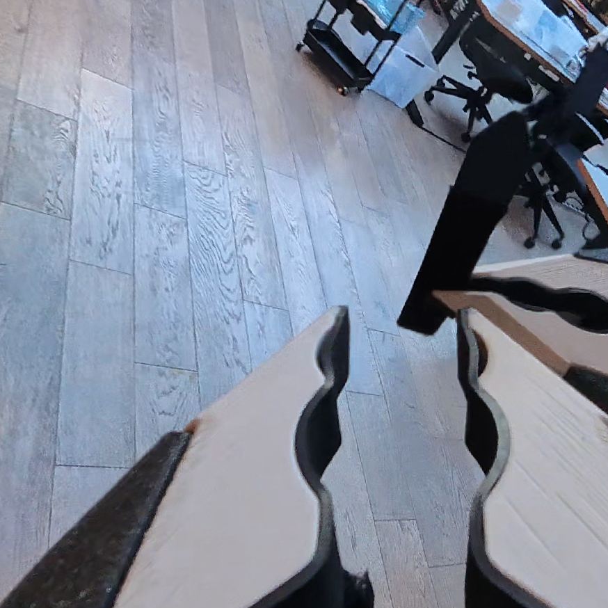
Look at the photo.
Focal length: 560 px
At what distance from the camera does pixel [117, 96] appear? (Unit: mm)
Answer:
2245 mm
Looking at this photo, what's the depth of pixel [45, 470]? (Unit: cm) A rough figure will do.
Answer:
129 cm
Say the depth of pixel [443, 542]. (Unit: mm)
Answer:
1657 mm
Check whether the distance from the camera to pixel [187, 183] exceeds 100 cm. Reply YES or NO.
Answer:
YES
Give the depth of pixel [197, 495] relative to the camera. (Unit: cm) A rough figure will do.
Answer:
8 cm
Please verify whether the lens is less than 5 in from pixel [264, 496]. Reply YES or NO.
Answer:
YES
